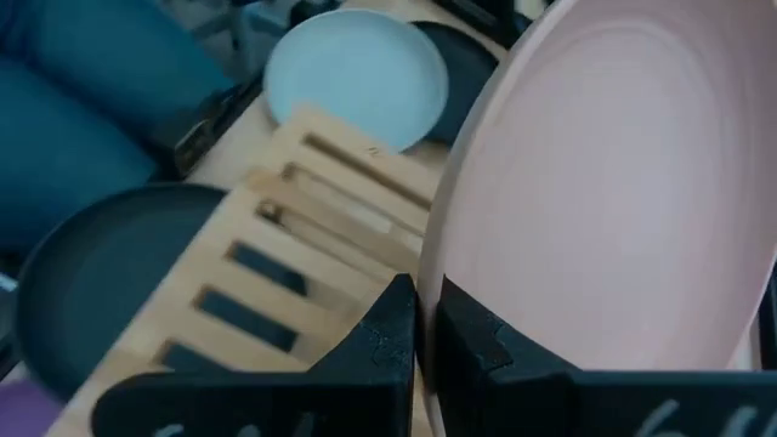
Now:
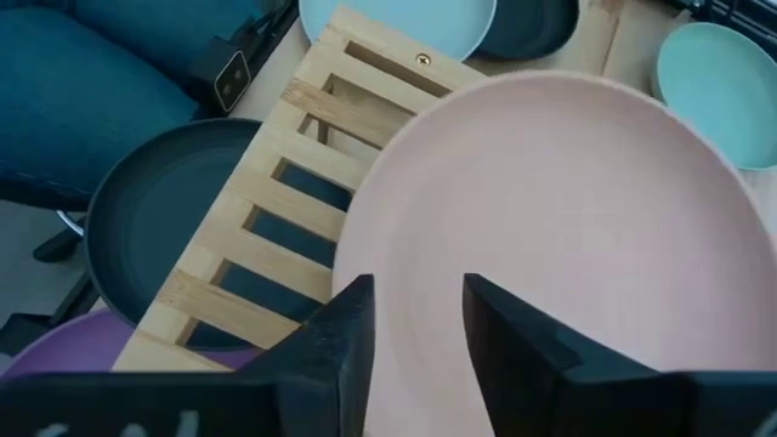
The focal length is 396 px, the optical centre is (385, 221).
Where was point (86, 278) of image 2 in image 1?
[7, 341]
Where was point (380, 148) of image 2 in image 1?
[334, 234]
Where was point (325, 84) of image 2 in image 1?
[284, 170]
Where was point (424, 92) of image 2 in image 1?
[376, 183]
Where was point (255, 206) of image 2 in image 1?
[206, 284]
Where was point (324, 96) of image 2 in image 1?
[282, 181]
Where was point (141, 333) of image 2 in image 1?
[72, 415]
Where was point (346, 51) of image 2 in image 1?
[305, 142]
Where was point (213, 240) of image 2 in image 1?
[160, 318]
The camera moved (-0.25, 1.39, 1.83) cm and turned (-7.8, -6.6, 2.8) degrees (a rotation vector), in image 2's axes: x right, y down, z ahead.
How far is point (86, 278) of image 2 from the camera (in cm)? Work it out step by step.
Match in image 1: (7, 341)
Lens distortion: small
With the camera's turn undone = (7, 341) rotated by (7.8, 6.6, -2.8) degrees = (100, 291)
Disparity in x = 100 - 86 = 14 px
Pixels from centre = 100 - 385 = -285 px
Depth = (focal length × move right - pixels from centre × move ahead) / disparity = (396 × (-0.25) - (-285) × 1.83) / 14 = (-99 - (-521.55)) / 14 = 422.55 / 14 = 30.2 cm
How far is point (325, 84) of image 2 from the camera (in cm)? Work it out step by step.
Match in image 1: (284, 170)
Lens distortion: small
With the camera's turn undone = (284, 170) rotated by (7.8, 6.6, -2.8) degrees = (326, 120)
Disparity in y = 120 - 84 = 36 px
Pixels from centre = 120 - 221 = -101 px
Depth = (focal length × move down - pixels from centre × move ahead) / disparity = (396 × 1.39 - (-101) × 1.83) / 36 = (550.44 - (-184.83)) / 36 = 735.27 / 36 = 20.4 cm
